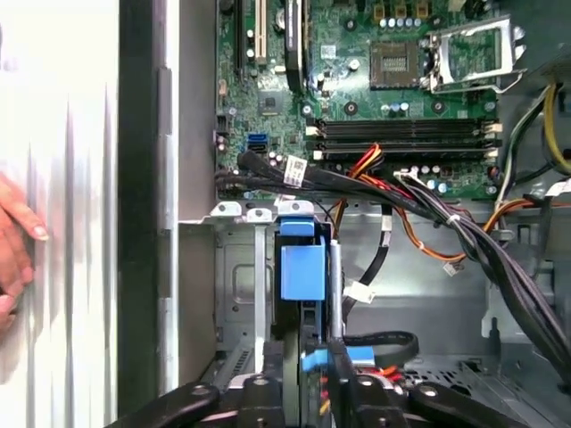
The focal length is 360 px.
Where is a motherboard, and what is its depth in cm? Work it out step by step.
Location: (324, 79)
Edge pixels: (218, 99), (495, 99)
Apparent span = 495 - 218 = 277 px
Actual span ~ 24.0 cm
Distance = focal length * actual span / apparent span = 360 * 24.0 / 277 = 31.2 cm
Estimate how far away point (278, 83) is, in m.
0.313
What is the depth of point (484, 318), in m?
0.258
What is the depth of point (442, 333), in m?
0.317
